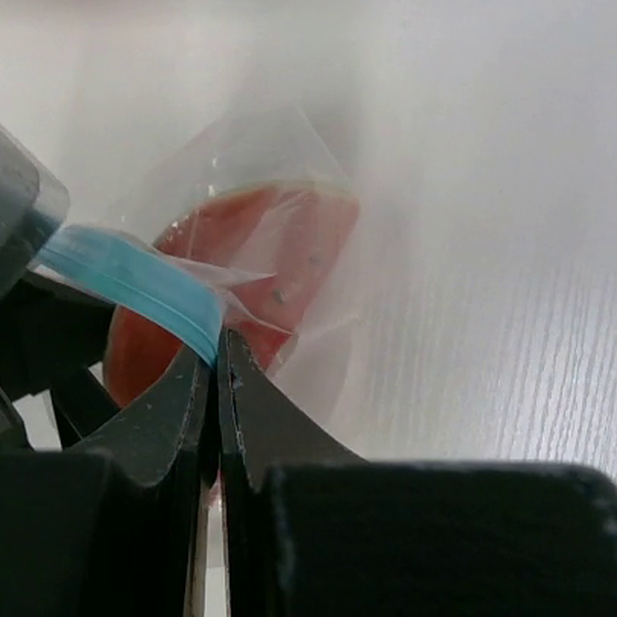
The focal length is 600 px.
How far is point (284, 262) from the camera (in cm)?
21.9
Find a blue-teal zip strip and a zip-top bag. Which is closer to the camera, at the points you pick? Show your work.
Blue-teal zip strip: at (131, 277), depth ≈ 13.6 cm
Zip-top bag: at (268, 145), depth ≈ 29.7 cm
Comparison: 13.6 < 29.7
Answer: blue-teal zip strip
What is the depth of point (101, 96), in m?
0.330
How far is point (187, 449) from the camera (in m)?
0.076
